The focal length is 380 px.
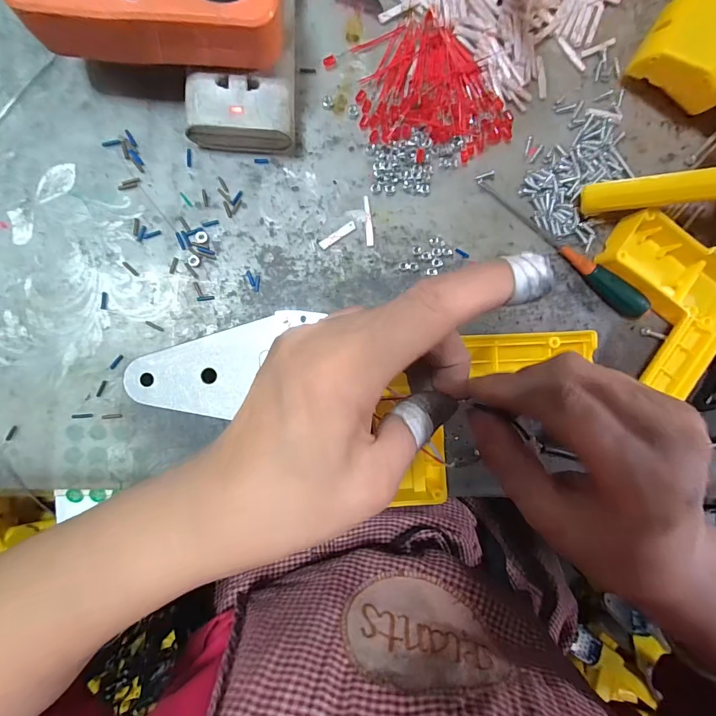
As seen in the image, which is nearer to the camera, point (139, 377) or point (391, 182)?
point (139, 377)

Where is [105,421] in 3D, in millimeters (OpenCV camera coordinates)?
(-154, 38, 232)

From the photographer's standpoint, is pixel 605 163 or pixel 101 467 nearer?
pixel 101 467

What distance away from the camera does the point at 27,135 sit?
227 mm

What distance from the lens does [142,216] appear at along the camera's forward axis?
0.774ft

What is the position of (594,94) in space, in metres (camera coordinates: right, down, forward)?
(0.175, -0.195, 0.282)

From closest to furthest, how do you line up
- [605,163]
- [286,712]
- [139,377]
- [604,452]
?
1. [604,452]
2. [286,712]
3. [139,377]
4. [605,163]

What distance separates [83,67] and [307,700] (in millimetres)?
377

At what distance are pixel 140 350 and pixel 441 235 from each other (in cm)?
20.9

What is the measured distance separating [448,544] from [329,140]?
334mm

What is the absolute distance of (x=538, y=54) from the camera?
0.901ft

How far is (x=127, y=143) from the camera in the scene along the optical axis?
235 millimetres

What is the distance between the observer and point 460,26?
0.262m

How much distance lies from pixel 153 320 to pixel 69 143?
116mm

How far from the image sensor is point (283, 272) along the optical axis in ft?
0.815

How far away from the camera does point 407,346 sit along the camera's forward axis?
0.376 feet

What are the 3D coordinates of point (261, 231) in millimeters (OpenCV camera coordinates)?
(-63, -81, 247)

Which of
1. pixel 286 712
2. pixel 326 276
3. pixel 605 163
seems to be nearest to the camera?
pixel 286 712

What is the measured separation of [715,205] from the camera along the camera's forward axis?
296mm

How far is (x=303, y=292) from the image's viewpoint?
250 mm

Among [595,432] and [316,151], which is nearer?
[595,432]

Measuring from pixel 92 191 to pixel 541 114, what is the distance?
306 millimetres

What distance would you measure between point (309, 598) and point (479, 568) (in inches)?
6.96
